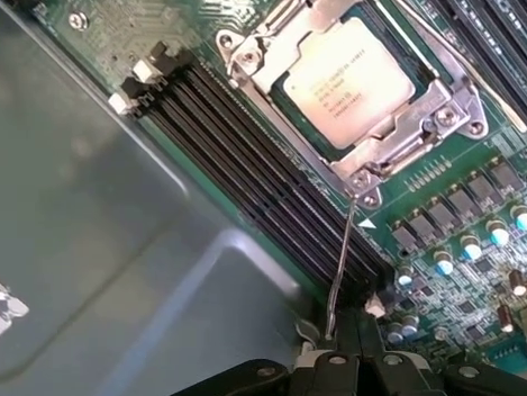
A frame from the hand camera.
Operator: Splitting the image down the middle and listing items per half, on which half's list, right or left, does the cpu not appear?
a. right
b. left
Robot: b
Operator: Stitching this image onto the right end of a panorama, would the cpu sit nearer the stitch line than the far edge?
a. yes
b. no
Robot: b
